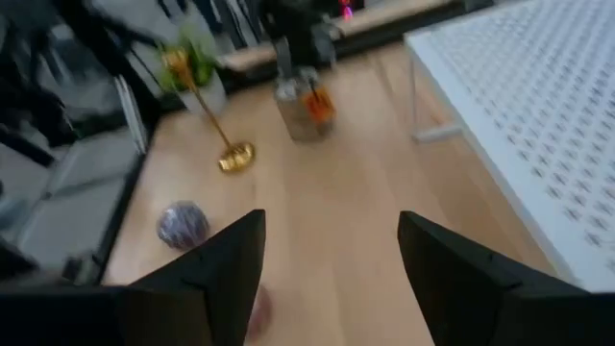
fingertips to the gold holder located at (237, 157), forward component along the tool axis only (millimeters)? A rough figure will do. Answer: Roughly 397 mm.
In which lateral direction, left or right, does the gold holder sit relative to the gripper? Answer: Going by the photo, left.
